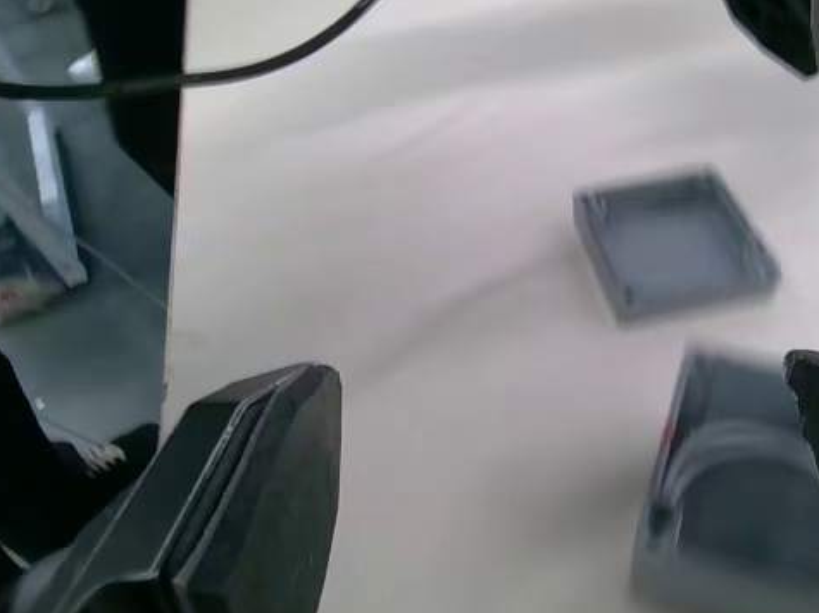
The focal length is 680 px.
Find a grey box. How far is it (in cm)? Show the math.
Pixel: (671, 243)
Endpoints: (591, 259), (750, 229)
Apparent size = √((750 − 591)² + (259 − 229)²) = 162 px
Physical size ≈ 7.2 cm
Distance from the camera = focal length × physical size / apparent size = 680 × 7.2 / 162 = 30.2 cm
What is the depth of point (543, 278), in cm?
30.3
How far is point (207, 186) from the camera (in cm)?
36.6
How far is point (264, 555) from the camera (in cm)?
6.6
